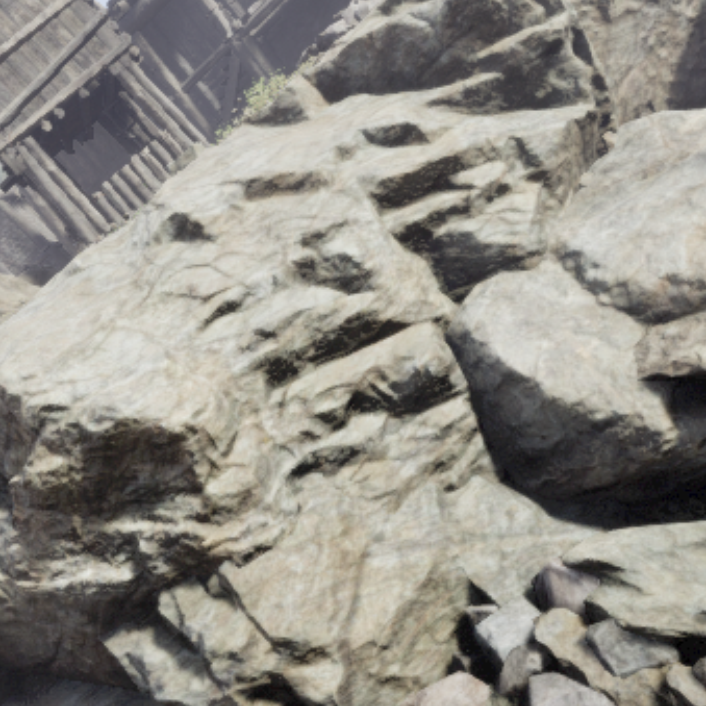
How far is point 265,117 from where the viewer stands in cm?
1143

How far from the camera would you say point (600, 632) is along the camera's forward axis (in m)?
5.69

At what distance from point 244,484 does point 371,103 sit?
6773 mm

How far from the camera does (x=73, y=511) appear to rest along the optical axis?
7220 millimetres

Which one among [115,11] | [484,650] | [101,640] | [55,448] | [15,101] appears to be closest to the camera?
[484,650]

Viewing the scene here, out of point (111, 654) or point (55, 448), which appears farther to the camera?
point (111, 654)

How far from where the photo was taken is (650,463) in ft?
23.1

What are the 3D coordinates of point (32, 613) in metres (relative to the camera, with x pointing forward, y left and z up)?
(7.73, 3.93, -3.20)

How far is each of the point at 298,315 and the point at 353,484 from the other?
6.80 ft

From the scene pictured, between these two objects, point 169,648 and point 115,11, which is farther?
point 115,11

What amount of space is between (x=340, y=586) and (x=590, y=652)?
2.48m

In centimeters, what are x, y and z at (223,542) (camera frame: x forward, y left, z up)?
(677, 136, -201)

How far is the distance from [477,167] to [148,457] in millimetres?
5910

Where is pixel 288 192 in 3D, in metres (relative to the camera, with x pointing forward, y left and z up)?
(9.16, 0.86, 2.04)

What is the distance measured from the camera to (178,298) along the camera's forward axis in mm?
8326

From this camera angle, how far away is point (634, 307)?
7.89 metres

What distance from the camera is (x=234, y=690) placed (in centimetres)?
629

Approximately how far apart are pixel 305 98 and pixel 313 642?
28.0ft

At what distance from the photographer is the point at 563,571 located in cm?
634

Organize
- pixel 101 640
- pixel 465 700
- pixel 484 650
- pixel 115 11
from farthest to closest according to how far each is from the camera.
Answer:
pixel 115 11, pixel 101 640, pixel 484 650, pixel 465 700

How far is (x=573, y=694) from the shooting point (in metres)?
5.32

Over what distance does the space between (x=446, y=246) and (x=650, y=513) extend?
4.30 m
